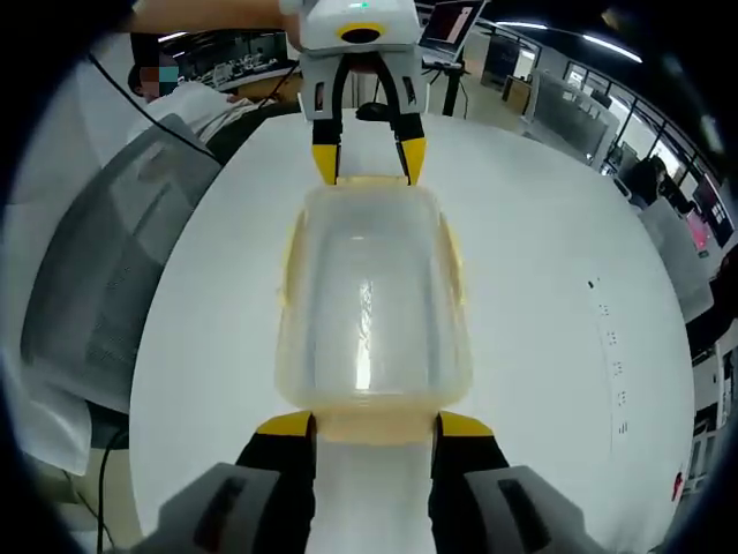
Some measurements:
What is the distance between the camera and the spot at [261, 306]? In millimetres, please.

215mm

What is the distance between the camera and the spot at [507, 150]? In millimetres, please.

396mm

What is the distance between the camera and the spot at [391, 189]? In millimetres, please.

189mm

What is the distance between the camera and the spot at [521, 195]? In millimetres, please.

313mm

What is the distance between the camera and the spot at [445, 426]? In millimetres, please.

89mm

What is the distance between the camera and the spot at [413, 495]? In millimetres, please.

139mm

